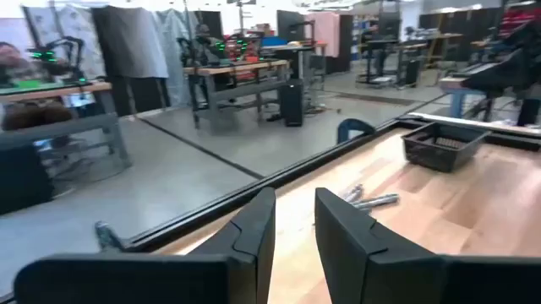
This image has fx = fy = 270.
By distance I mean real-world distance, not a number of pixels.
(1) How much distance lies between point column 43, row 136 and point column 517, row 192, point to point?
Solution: 3.14 meters
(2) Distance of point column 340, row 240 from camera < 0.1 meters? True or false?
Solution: true
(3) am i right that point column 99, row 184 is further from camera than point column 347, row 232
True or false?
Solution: true
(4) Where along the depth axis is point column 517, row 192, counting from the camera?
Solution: 0.44 meters
